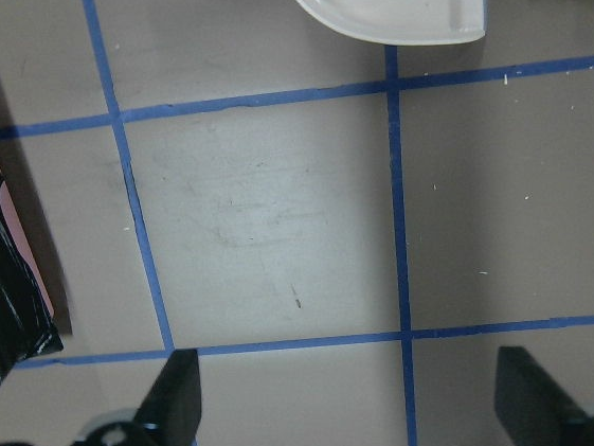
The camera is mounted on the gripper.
Can you tell if pixel (66, 104) is more than 100 centimeters away from the camera? -> no
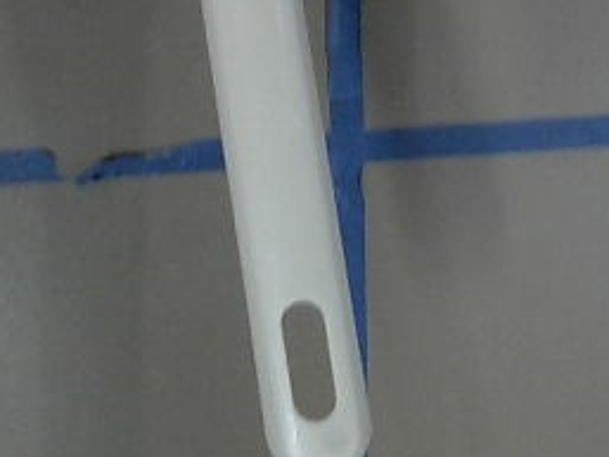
Can you tell if pixel (67, 353) is more than 61 centimeters away from the camera? -> no
